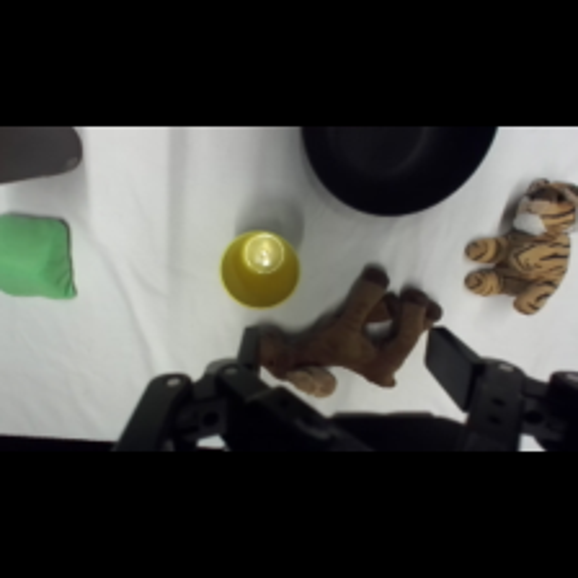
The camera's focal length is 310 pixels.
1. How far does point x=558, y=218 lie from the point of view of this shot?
approximately 12.1 inches
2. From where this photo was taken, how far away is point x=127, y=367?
approximately 16.9 inches
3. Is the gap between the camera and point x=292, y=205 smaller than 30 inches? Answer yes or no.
yes
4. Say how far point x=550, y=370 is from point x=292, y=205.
approximately 16.5 inches
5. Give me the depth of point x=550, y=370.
approximately 16.9 inches
